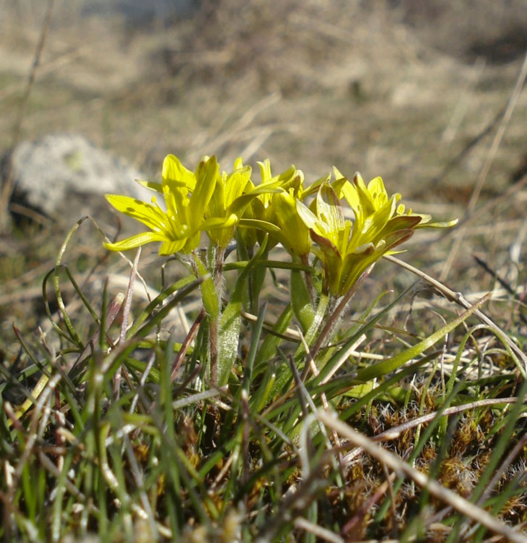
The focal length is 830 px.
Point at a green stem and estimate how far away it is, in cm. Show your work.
Pixel: (339, 311)
Endpoints: (312, 355), (373, 262)
Size in the image = √((373 - 312)² + (355 - 262)²) = 111 px
True size ≈ 2.2 cm
Depth = focal length × true size / size in the image = 830 × 2.2 / 111 = 16.5 cm
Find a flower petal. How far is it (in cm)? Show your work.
Pixel: (135, 241)
Endpoints: (106, 248), (163, 235)
Size in the image = √((163 - 106)² + (248 - 235)²) = 58 px
True size ≈ 1.1 cm
Depth = focal length × true size / size in the image = 830 × 1.1 / 58 = 15.7 cm
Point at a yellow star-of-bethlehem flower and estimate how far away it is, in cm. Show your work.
Pixel: (357, 233)
Endpoints: (313, 250), (454, 220)
Size in the image = √((454 - 313)² + (250 - 220)²) = 144 px
True size ≈ 2.8 cm
Depth = focal length × true size / size in the image = 830 × 2.8 / 144 = 16.1 cm
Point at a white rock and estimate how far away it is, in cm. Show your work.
Pixel: (69, 176)
Endpoints: (12, 170), (152, 193)
Size in the image = √((152 - 12)² + (193 - 170)²) = 142 px
True size ≈ 7.7 cm
Depth = focal length × true size / size in the image = 830 × 7.7 / 142 = 45.0 cm
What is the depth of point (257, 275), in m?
0.18
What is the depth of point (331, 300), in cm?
16.9
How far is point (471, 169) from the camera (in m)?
0.60
